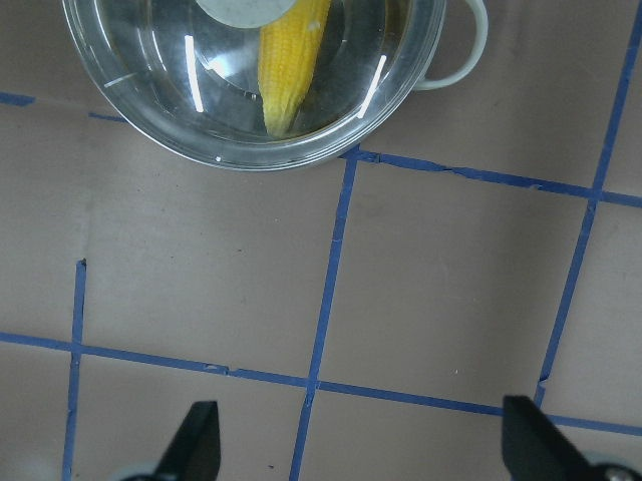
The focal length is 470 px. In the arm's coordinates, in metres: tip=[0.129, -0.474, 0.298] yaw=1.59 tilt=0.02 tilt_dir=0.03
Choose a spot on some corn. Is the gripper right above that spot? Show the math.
Corn: at (291, 40)
Spot straight below the gripper: (335, 259)
Error right in the image ≈ -0.031 m
Error up in the image ≈ 0.177 m
Image right, in the arm's axes = (cos(yaw), sin(yaw)) = (cos(1.59), sin(1.59)) = (-0.019, 1.000)
Image up, in the arm's axes = (-sin(yaw), cos(yaw)) = (-1.000, -0.019)
Move = error right · image right + error up · image up = -0.031 · (-0.019, 1.000) + 0.177 · (-1.000, -0.019) = (-0.176, -0.034) m
New position = tip + move = (0.129, -0.474) + (-0.176, -0.034) = (-0.047, -0.508) m
Length of the move = √((-0.176)² + (-0.034)²) = 0.179 m
Lined up (within 0.02 m)? 0.179 ≥ 0.02, so no
